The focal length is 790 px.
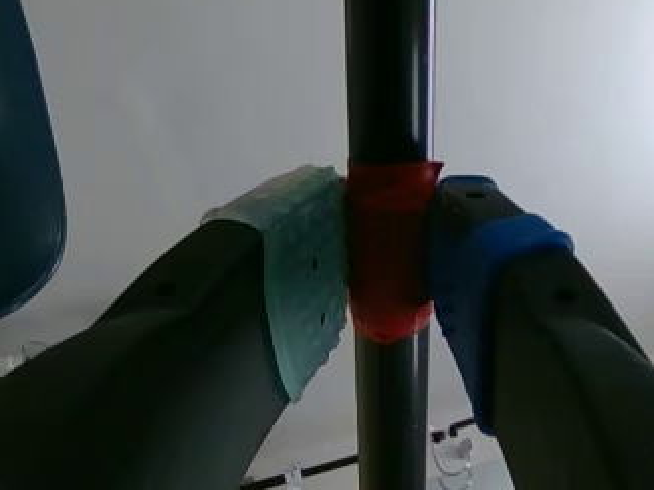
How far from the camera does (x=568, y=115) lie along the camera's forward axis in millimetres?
1769

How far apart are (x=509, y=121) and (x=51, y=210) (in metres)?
1.24

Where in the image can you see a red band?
[392,303]

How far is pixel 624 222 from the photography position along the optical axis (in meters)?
2.13

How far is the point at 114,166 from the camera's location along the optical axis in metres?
1.71

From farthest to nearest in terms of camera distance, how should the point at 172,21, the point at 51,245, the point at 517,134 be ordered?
the point at 517,134 → the point at 172,21 → the point at 51,245

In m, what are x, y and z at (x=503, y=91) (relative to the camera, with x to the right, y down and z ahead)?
(0.386, -0.336, 1.683)

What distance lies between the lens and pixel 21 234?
0.72m

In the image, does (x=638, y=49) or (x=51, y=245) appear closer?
(x=51, y=245)

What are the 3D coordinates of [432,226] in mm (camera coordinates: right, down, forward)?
(16, -3, 120)

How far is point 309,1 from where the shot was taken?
1.46 meters

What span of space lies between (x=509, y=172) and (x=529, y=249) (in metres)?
1.85

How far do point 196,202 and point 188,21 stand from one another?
18.47 inches

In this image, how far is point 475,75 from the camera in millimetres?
1637

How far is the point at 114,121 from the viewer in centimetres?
162.2

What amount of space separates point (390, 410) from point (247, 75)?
4.897ft

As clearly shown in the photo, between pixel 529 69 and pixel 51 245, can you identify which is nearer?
pixel 51 245

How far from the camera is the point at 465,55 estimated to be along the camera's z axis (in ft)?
5.22
